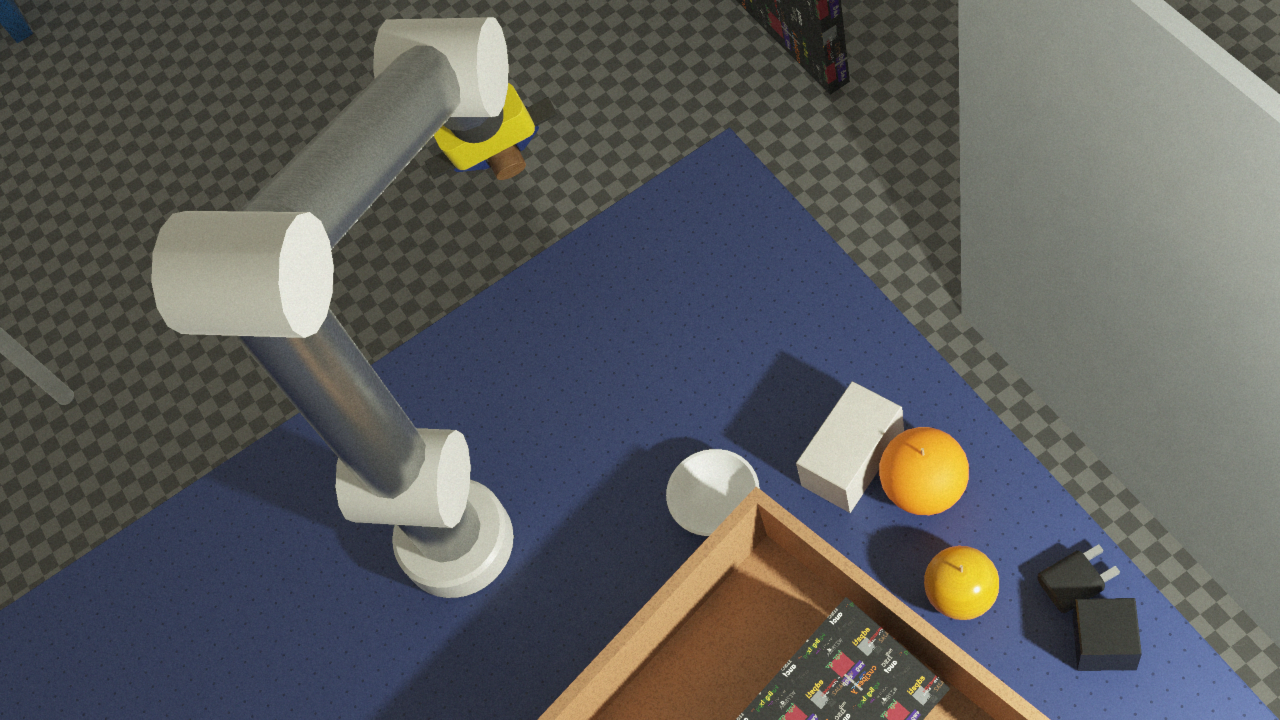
The cylinder at (x=507, y=163) and the bowl at (x=708, y=489) sit about 0.37 meters from each other.
The box at (x=849, y=446) and the plug at (x=1074, y=579) are 0.21 meters apart.
Of the plug and the cylinder, the one in front from the camera's view is the plug.
In reality, the box at (x=849, y=446) is 0.06 meters wide.
